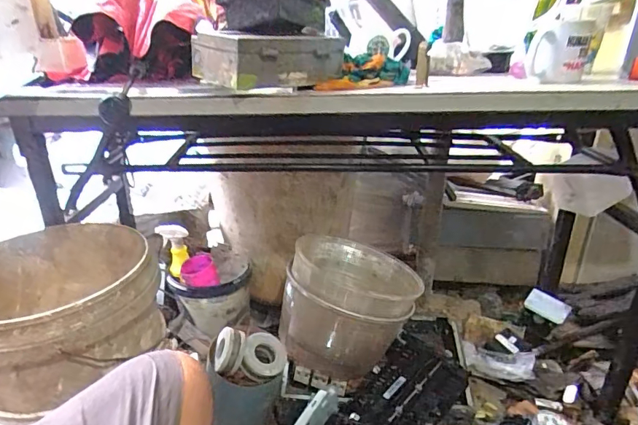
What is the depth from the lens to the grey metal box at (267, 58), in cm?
75.5
